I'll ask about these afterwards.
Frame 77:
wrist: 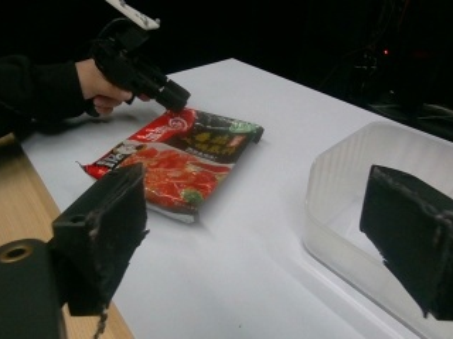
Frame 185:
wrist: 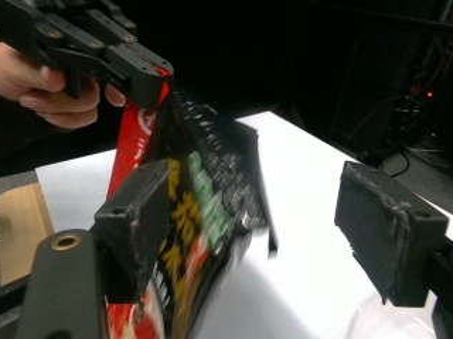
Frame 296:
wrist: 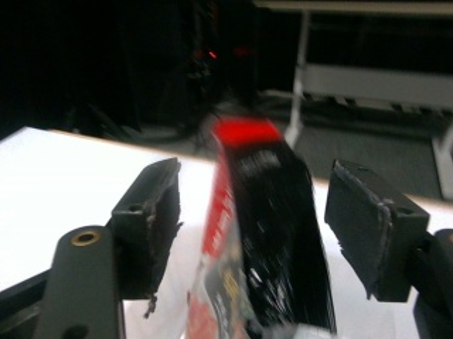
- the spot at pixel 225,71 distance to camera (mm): 2227
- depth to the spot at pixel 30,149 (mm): 532
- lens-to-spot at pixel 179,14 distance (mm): 1420
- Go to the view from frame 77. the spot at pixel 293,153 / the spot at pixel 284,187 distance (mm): 77
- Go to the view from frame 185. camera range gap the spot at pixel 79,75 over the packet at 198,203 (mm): 70
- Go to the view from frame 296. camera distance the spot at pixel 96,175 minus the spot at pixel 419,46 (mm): -1099
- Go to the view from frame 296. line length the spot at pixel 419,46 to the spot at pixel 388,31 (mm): 175
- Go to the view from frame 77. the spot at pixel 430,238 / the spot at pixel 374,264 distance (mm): 176
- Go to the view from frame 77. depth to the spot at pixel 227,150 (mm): 393
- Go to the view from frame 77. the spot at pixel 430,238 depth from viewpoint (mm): 76
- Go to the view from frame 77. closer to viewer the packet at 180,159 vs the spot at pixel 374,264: spot at pixel 374,264
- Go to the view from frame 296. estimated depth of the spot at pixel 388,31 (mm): 1565
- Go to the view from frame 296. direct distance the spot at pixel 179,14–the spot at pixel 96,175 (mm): 1200
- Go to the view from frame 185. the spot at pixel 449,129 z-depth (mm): 1951
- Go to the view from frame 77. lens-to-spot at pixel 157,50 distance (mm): 1387
